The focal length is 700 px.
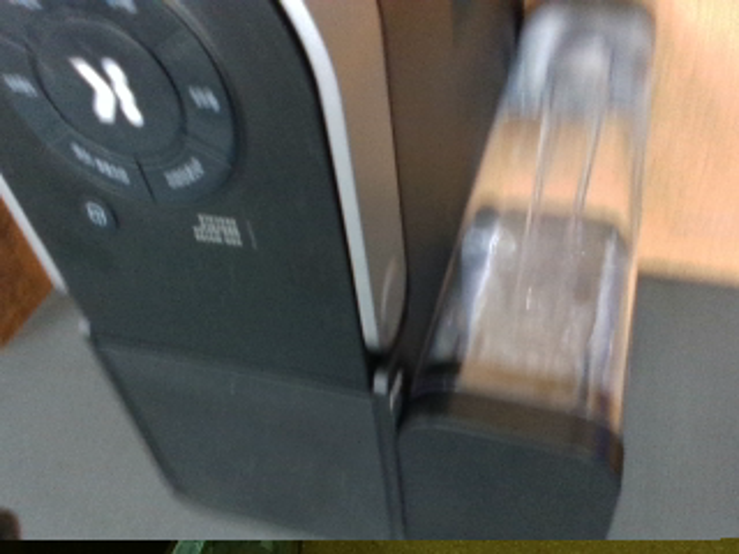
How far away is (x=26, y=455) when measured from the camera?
0.501 m

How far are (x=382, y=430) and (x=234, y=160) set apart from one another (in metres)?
0.116

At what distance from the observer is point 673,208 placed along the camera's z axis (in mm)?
521

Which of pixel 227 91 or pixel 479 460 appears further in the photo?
pixel 479 460

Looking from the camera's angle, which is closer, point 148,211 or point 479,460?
point 148,211

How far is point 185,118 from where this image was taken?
17.3 centimetres

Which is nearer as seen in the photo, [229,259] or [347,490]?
[229,259]

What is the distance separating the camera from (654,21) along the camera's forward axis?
1.378 feet

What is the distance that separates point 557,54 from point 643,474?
264 mm

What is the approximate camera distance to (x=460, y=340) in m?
0.268

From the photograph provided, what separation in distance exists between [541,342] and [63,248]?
16.9 centimetres

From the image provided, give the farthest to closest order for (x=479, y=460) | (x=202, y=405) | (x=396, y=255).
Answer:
(x=202, y=405)
(x=479, y=460)
(x=396, y=255)

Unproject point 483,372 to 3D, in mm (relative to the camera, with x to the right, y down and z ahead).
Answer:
(37, 35, 253)

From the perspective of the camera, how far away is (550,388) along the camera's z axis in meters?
0.246

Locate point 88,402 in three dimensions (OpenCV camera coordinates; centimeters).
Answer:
(-21.7, 9.5, 52.9)

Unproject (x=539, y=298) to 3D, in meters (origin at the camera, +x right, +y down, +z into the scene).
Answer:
(0.063, 0.009, 0.280)

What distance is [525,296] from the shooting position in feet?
0.924

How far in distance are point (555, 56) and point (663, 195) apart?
0.163 m

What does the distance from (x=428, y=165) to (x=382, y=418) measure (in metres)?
0.090

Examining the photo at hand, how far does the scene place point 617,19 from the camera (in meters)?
0.406

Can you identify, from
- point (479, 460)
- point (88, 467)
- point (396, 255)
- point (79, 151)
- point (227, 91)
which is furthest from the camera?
point (88, 467)

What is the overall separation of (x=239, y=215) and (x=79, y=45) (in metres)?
0.056

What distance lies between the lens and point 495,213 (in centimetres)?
32.1
